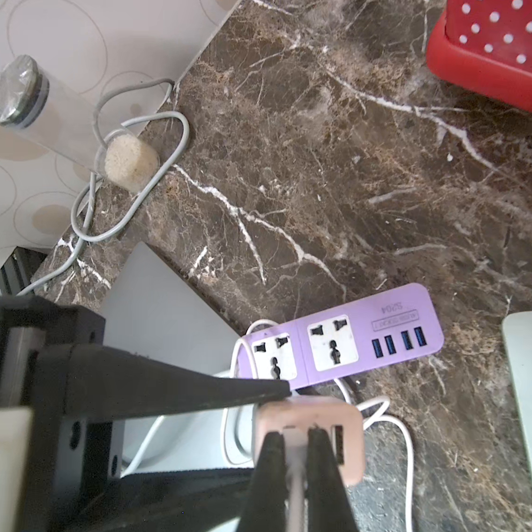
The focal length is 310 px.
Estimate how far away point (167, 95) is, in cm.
46.3
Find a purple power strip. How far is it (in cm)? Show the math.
Position in the image: (380, 330)
Opposite edges: (257, 368), (435, 314)
Apparent span = √((435 - 257)² + (368 - 314)²) = 186 px
Real span ≈ 14.3 cm
Distance from the camera = focal length × real span / apparent span = 310 × 14.3 / 186 = 23.8 cm
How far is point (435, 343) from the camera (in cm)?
22.2
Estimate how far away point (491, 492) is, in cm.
21.7
